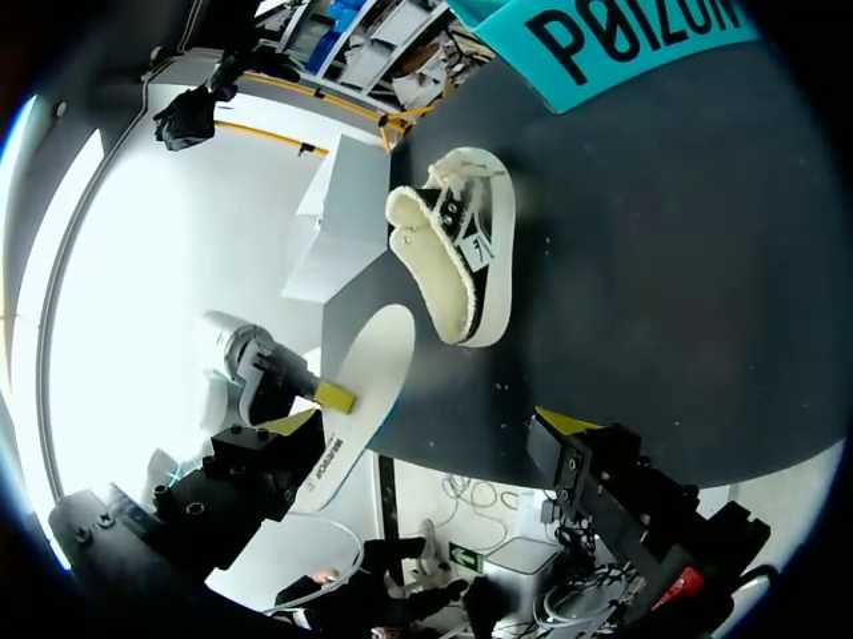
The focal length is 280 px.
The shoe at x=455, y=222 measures 13.3 centimetres across.
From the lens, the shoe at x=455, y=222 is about 26.3 centimetres away.
